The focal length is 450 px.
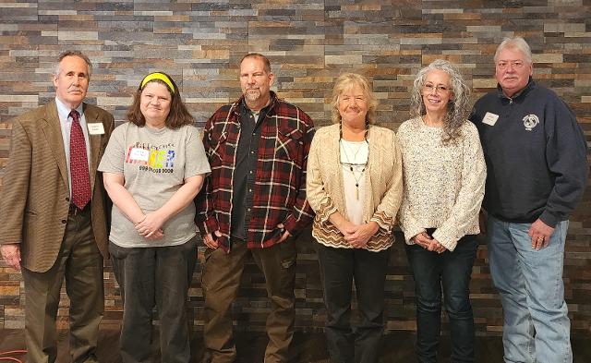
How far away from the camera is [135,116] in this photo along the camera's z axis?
2227 mm

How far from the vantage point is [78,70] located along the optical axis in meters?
2.28

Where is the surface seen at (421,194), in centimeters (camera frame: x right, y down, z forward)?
(61, 6, 217)

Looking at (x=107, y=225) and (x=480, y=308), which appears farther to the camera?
(x=480, y=308)

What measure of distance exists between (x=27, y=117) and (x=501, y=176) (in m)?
2.39

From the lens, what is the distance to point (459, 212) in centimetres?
212

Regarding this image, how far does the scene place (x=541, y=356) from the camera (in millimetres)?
2211

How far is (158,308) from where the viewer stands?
7.53 ft

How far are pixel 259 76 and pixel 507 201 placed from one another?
4.59ft

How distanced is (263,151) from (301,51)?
892 millimetres

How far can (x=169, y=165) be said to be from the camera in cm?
218

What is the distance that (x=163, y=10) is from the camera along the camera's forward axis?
2.88 metres

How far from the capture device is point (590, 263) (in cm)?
293

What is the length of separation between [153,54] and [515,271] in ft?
8.16

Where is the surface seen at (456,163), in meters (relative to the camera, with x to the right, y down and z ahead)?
(0.77, -0.09, 2.15)

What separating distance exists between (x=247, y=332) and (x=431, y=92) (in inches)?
75.7

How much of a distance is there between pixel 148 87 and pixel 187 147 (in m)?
0.34

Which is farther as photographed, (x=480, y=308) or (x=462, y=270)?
(x=480, y=308)

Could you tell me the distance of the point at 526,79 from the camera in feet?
7.31

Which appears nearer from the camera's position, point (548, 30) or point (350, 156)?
point (350, 156)

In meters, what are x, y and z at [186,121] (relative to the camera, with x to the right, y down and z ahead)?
(-0.56, -0.30, 2.28)
